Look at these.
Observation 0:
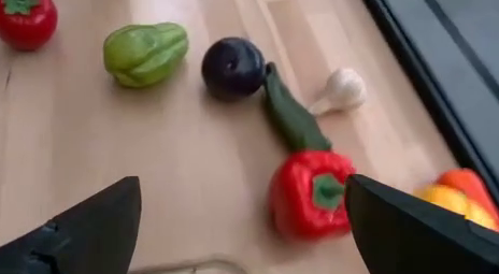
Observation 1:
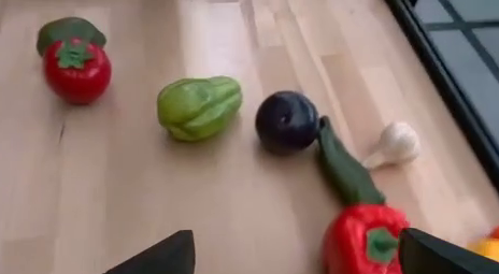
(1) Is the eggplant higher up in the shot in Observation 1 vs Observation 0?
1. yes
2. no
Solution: 2
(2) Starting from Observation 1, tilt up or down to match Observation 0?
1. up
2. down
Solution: 2
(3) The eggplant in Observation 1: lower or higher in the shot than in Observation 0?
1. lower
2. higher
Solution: 1
